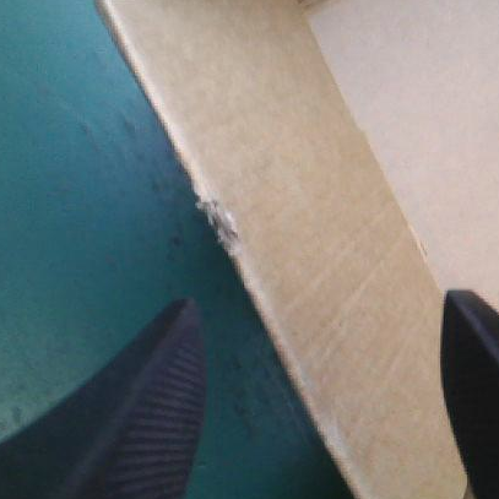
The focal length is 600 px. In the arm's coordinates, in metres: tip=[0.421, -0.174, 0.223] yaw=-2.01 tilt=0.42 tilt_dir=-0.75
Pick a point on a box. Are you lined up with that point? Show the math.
Box: pixel (410, 107)
Where the gripper would land: (275, 266)
Offset right in the image ≈ 0.062 m
Offset up in the image ≈ 0.070 m
Image right, in the arm's axes = (cos(yaw), sin(yaw)) = (cos(-2.01), sin(-2.01)) = (-0.425, -0.905)
Image up, in the arm's axes = (-sin(yaw), cos(yaw)) = (0.905, -0.425)
Move = offset right × image right + offset up × image up = 0.062 × (-0.425, -0.905) + 0.070 × (0.905, -0.425) = (0.037, -0.086) m
New position = tip + move = (0.421, -0.174) + (0.037, -0.086) = (0.458, -0.260) m
Length of the move = √(0.037² + (-0.086)²) = 0.094 m
Lined up (within 0.02 m)? 0.094 ≥ 0.02, so no
